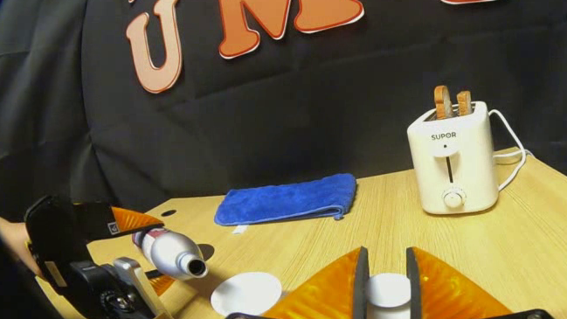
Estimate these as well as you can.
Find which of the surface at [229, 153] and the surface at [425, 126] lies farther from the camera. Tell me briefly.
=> The more distant is the surface at [229, 153].
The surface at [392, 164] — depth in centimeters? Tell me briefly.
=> 62.2 centimeters, roughly.
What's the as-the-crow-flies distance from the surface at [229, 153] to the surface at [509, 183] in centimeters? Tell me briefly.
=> Best guess: 69.7 centimeters.
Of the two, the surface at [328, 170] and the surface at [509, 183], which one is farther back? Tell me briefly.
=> Farther: the surface at [328, 170]
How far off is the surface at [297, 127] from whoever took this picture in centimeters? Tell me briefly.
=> It's 67.8 centimeters away.
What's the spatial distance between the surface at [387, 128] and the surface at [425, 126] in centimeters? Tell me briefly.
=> Looks like 23.7 centimeters.
